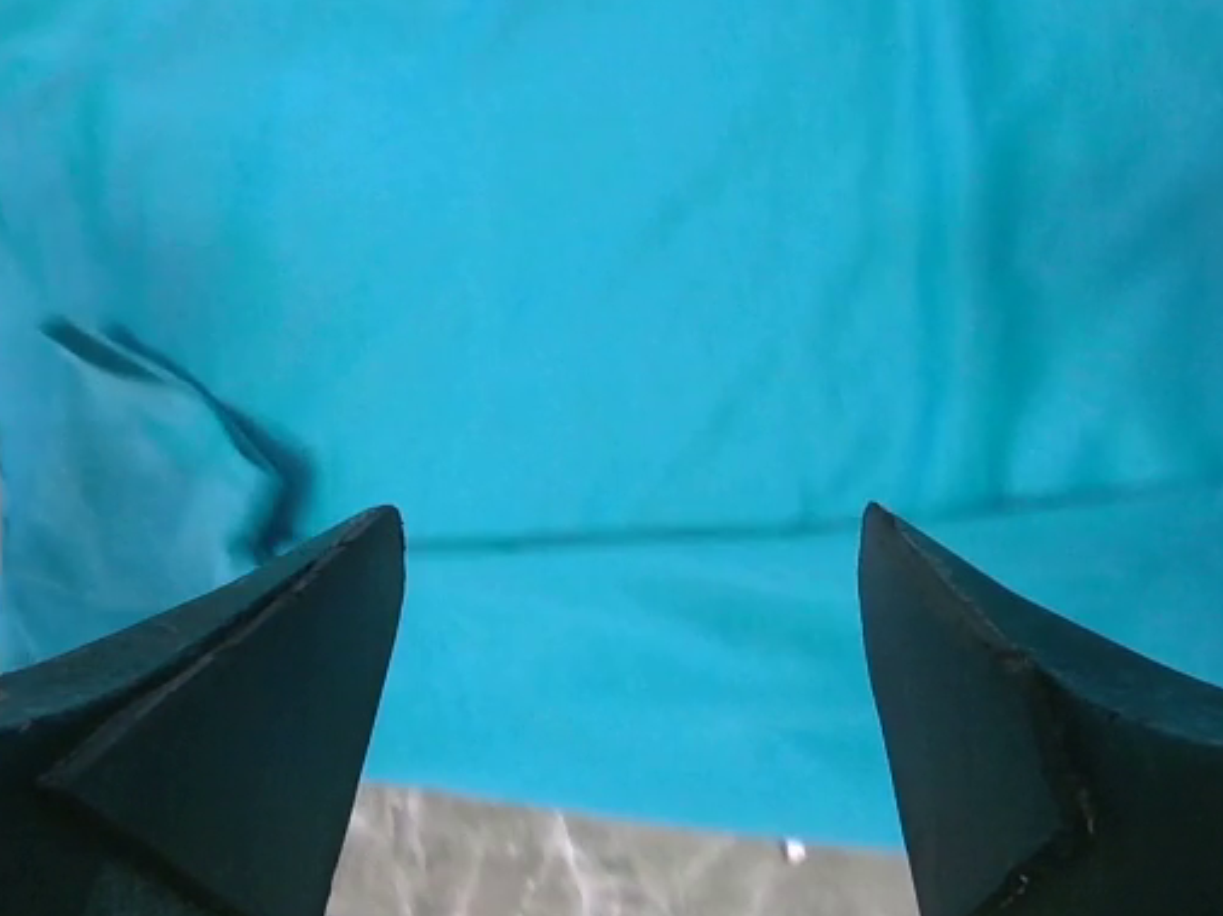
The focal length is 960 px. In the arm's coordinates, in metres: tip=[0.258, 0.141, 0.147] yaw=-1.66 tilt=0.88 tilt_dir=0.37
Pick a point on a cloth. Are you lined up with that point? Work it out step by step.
Cloth: at (617, 209)
Going straight down, the gripper lands at: (875, 434)
Error right in the image ≈ -0.084 m
Error up in the image ≈ 0.066 m
Image right, in the arm's axes = (cos(yaw), sin(yaw)) = (cos(-1.66), sin(-1.66)) = (-0.089, -0.996)
Image up, in the arm's axes = (-sin(yaw), cos(yaw)) = (0.996, -0.089)
Move = error right · image right + error up · image up = -0.084 · (-0.089, -0.996) + 0.066 · (0.996, -0.089) = (0.073, 0.078) m
Target = tip + move = (0.258, 0.141) + (0.073, 0.078) = (0.331, 0.219) m
Length of the move = √(0.073² + 0.078²) = 0.107 m
Lined up (within 0.02 m)? 0.107 ≥ 0.02, so no
